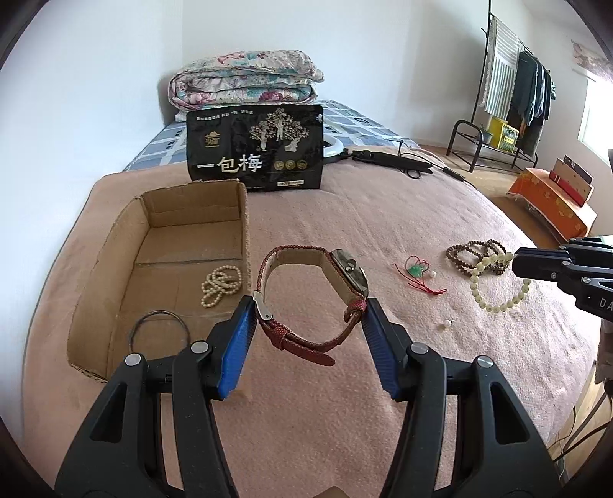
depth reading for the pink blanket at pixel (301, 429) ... 5.8 inches.
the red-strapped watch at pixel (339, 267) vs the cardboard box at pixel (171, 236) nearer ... The red-strapped watch.
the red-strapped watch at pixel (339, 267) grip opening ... 2.2 inches.
